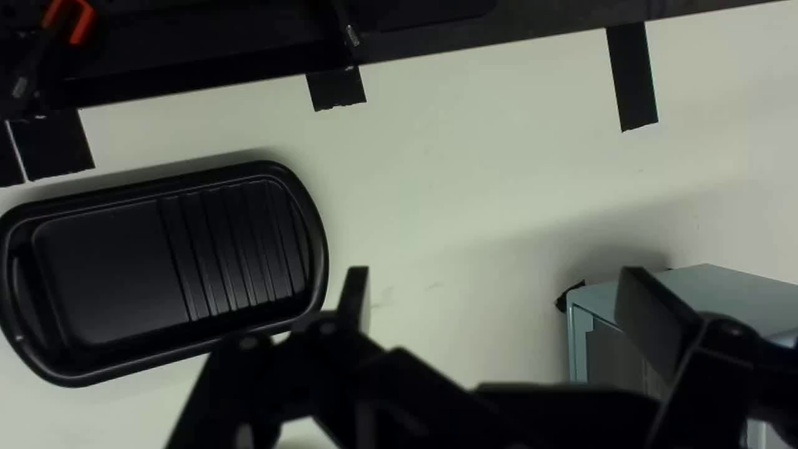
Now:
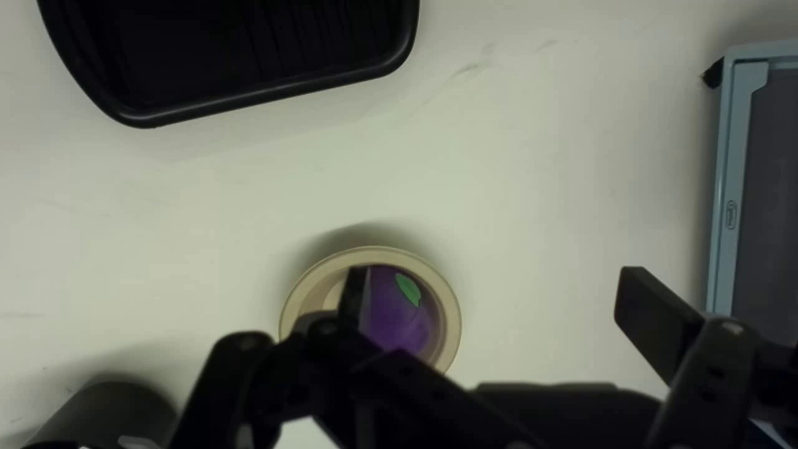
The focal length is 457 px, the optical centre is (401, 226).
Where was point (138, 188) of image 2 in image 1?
[64, 429]
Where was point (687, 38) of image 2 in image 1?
[541, 276]
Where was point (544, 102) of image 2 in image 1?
[434, 330]
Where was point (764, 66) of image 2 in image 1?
[590, 316]
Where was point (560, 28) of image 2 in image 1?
[442, 275]
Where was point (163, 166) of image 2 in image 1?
[91, 408]
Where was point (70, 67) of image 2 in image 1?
[13, 344]
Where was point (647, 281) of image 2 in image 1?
on the gripper
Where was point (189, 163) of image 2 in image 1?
[118, 403]
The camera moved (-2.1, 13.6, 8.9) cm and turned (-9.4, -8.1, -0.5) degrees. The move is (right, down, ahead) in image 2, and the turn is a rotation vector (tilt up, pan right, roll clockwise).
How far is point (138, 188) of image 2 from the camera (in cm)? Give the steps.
In image 1: (64, 429)
Lens distortion: small
Corrected for the turn = (64, 429) rotated by (9.4, 8.1, 0.5) degrees = (168, 330)
Shift in y = 330 - 188 = 142 px
Pixels from centre = 330 - 226 = 104 px
Depth = (focal length * move down - pixels from centre * move ahead) / shift = (457 * 13.6 - 104 * 8.9) / 142 = (6215.2 - 925.6) / 142 = 5289.6 / 142 = 37.3 cm
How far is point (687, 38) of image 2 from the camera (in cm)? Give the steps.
In image 1: (541, 276)
Lens distortion: small
Corrected for the turn = (541, 276) rotated by (9.4, 8.1, 0.5) degrees = (614, 203)
Shift in y = 203 - 38 = 165 px
Pixels from centre = 203 - 226 = -23 px
Depth = (focal length * move down - pixels from centre * move ahead) / shift = (457 * 13.6 - (-23) * 8.9) / 165 = (6215.2 - (-204.7)) / 165 = 6419.9 / 165 = 38.9 cm
